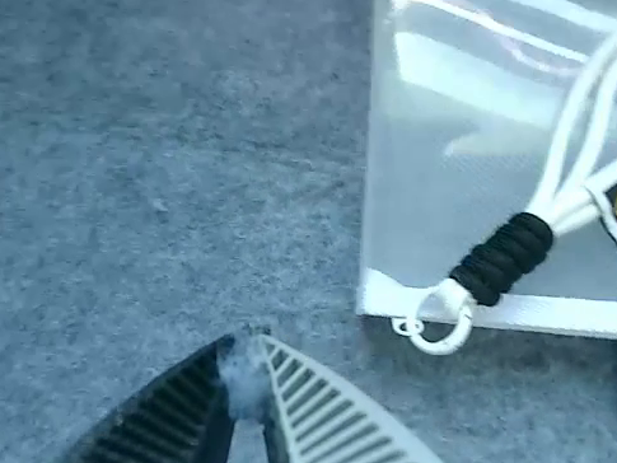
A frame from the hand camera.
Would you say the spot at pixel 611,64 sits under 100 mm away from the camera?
Nope.
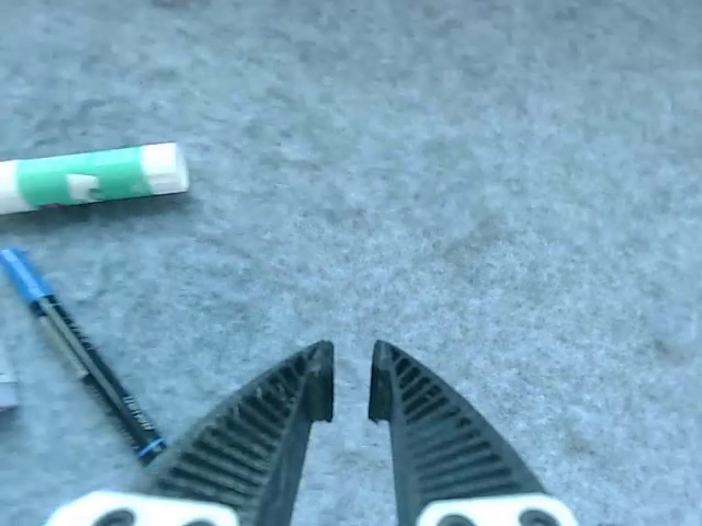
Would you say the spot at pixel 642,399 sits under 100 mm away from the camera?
Nope.
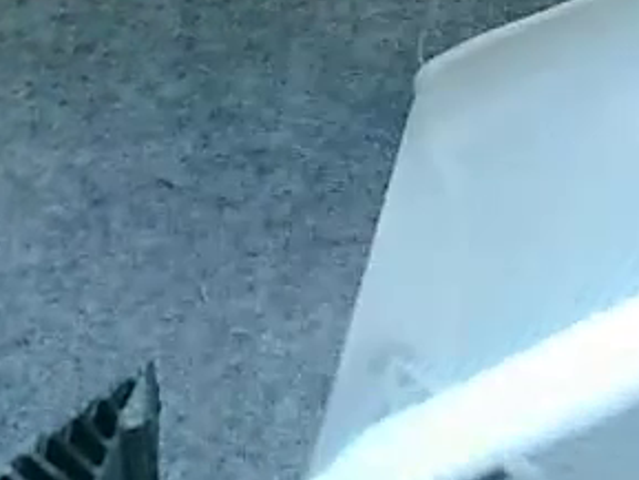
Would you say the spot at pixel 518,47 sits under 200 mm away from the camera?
Nope.
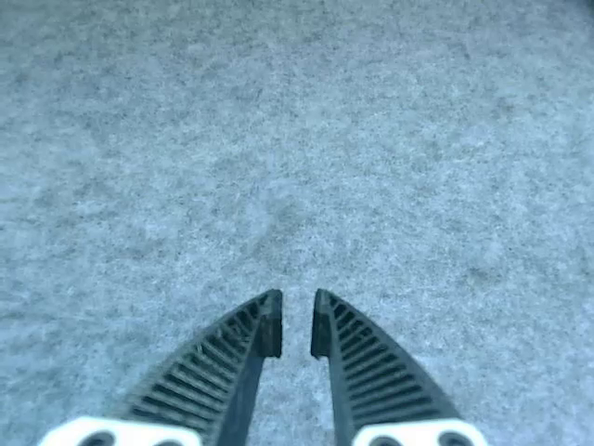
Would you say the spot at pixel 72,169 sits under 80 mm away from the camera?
Nope.
